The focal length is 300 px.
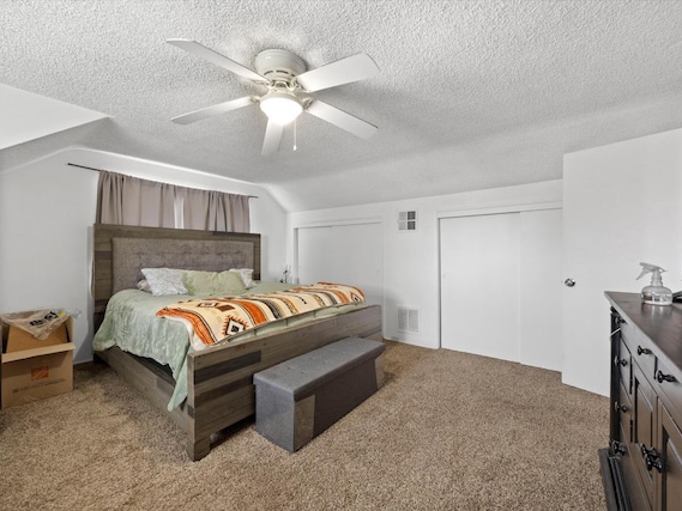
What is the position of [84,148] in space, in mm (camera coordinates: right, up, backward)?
(-2793, 1166, -3373)

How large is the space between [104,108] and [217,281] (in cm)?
205

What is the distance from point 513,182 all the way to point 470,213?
59 cm

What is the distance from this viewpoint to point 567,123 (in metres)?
2.46

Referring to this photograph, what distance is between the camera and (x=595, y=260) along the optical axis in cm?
261

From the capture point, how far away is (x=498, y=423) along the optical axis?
2176 mm

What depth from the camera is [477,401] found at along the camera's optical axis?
2499mm

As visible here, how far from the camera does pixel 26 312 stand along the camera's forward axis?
9.60 feet

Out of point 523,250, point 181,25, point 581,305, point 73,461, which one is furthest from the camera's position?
point 523,250

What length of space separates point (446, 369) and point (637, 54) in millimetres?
2889

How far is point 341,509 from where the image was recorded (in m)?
1.47

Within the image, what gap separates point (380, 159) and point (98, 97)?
8.48 feet

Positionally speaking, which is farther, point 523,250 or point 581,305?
point 523,250

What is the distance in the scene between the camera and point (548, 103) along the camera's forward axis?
2163mm

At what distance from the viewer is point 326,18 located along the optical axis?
1407 mm

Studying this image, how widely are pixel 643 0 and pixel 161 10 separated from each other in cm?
210

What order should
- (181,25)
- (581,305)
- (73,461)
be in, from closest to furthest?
(181,25) → (73,461) → (581,305)

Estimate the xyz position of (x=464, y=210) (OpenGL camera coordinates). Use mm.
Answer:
(1581, 582, -3805)

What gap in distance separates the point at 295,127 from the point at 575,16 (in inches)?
75.5

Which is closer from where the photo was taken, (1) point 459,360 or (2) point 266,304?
(2) point 266,304

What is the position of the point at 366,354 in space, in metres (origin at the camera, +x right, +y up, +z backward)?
(0.21, -0.82, -2.50)

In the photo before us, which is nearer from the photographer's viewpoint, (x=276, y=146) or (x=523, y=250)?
(x=276, y=146)

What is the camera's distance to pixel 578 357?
8.95 feet
